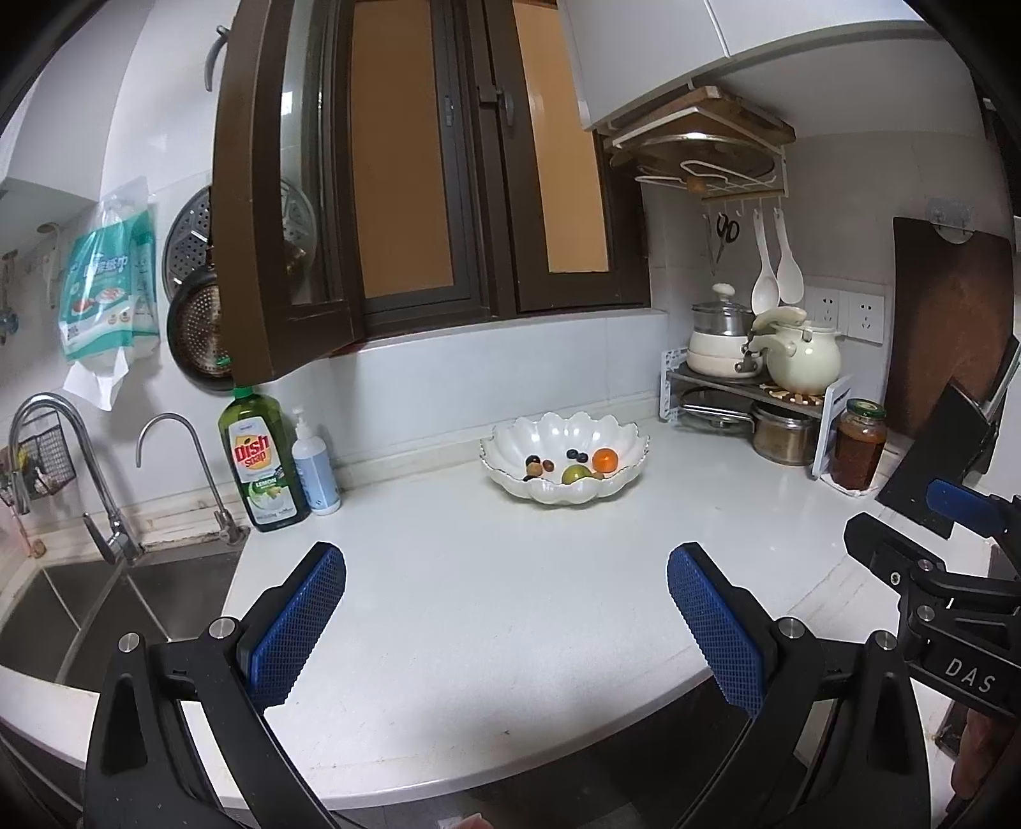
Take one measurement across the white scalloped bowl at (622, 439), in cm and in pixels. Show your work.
True span ≈ 27.0 cm
Opposite edges: (480, 458), (645, 458)
Apparent span = 645 - 480 = 165 px
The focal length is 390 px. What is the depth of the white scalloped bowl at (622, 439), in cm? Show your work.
Depth = focal length · true span / apparent span = 390 · 27.0 / 165 = 63.8 cm
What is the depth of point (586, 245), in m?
0.820
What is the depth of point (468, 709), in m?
0.279
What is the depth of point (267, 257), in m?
0.337
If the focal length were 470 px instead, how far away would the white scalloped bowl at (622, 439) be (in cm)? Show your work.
Depth = focal length · true span / apparent span = 470 · 27.0 / 165 = 76.9 cm
